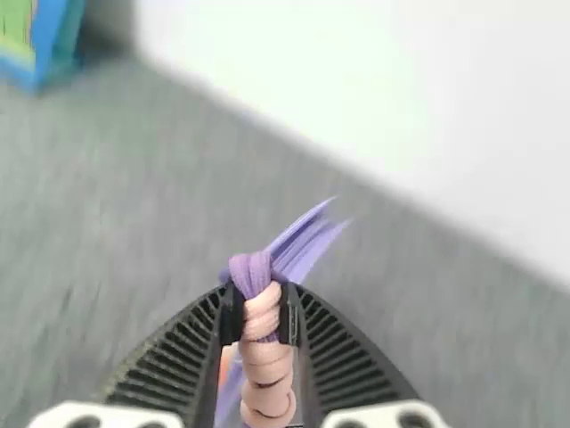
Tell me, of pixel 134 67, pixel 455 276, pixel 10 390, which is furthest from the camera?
pixel 134 67

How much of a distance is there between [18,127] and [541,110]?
1.837 ft

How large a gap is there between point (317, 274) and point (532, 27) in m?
0.307

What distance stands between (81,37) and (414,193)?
1.669 feet

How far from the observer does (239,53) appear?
1.666 feet

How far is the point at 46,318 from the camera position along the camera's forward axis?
1.116ft

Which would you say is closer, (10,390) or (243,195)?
(10,390)

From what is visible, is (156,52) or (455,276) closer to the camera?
(455,276)

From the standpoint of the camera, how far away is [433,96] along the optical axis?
440 millimetres

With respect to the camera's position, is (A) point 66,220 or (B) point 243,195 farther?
(B) point 243,195

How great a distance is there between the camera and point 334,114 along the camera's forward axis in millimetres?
505

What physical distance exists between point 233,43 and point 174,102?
4.35 inches

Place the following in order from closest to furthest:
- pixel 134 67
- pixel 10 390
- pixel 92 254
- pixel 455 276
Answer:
pixel 10 390, pixel 92 254, pixel 455 276, pixel 134 67

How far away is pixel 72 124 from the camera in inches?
18.63

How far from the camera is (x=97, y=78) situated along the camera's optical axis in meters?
0.527

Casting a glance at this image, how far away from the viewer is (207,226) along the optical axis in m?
0.432

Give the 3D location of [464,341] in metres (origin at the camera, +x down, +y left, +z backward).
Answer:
(0.131, -0.177, -0.418)

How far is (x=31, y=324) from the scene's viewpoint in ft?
1.098

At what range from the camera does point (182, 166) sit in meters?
0.473

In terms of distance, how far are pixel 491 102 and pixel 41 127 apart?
495 mm

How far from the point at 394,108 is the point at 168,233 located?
11.37 inches

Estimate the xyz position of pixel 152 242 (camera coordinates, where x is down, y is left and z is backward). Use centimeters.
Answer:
(2.8, 14.2, -40.6)

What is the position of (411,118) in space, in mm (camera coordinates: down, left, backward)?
(-111, -136, -465)
